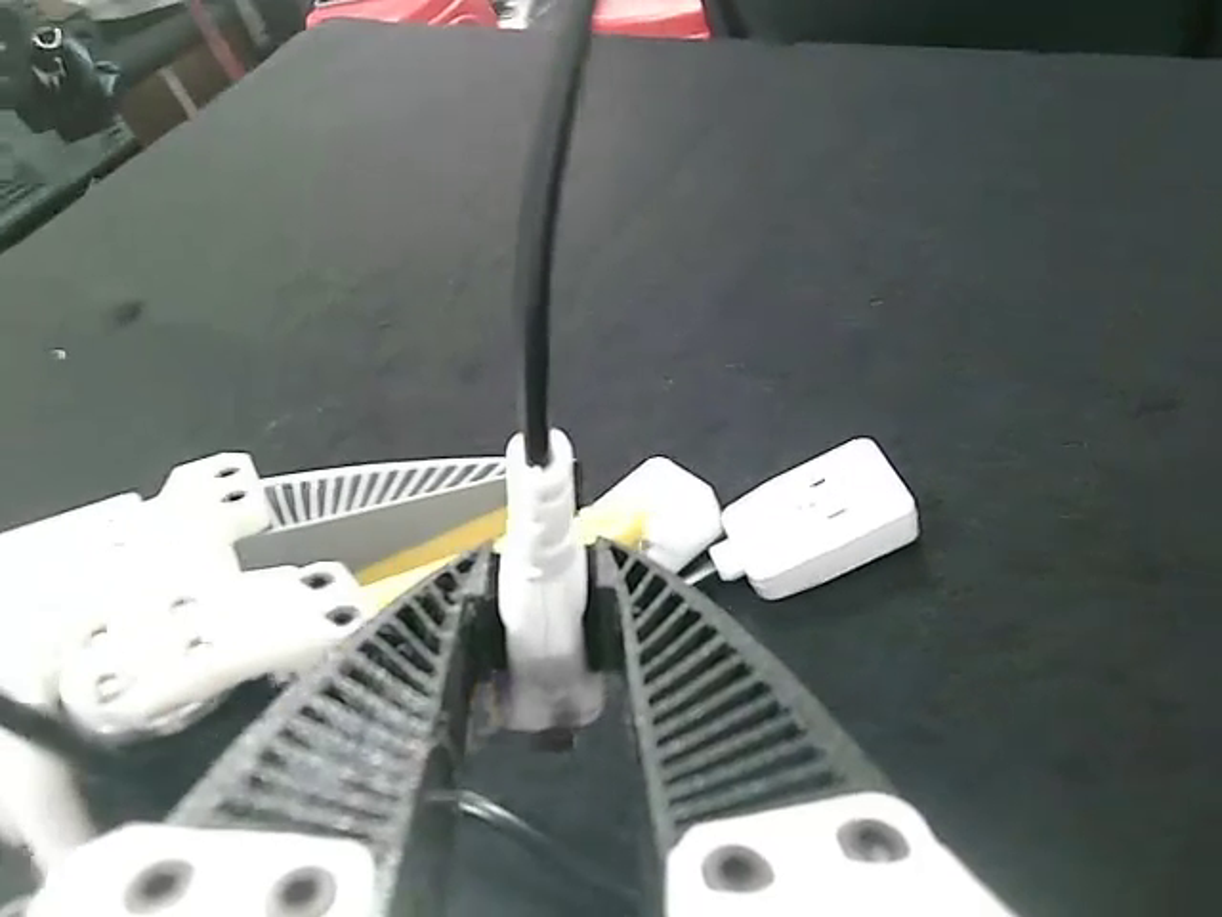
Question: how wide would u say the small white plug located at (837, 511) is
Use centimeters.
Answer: About 3.4 cm

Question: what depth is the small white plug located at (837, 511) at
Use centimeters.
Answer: About 24.4 cm

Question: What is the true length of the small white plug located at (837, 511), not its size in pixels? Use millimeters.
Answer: About 58 mm

